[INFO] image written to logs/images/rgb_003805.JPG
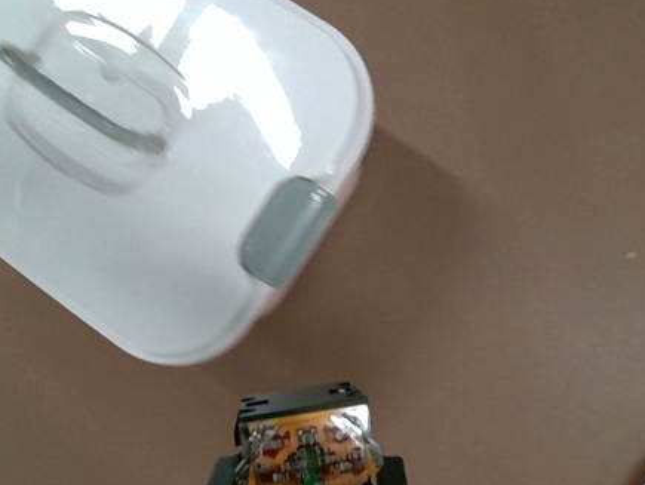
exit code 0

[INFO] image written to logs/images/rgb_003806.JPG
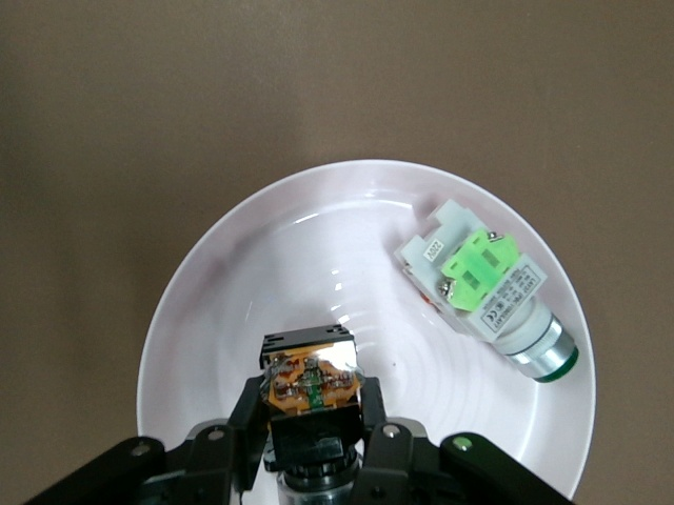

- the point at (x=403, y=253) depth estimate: 6.5 in
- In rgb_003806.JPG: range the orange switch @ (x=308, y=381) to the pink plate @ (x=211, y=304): 2.0 in
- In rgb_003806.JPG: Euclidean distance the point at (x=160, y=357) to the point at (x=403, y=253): 4.0 in
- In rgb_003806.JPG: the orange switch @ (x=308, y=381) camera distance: 5.6 in
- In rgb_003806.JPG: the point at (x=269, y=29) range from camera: 7.1 in
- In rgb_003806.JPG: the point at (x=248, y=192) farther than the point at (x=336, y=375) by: 1.3 in
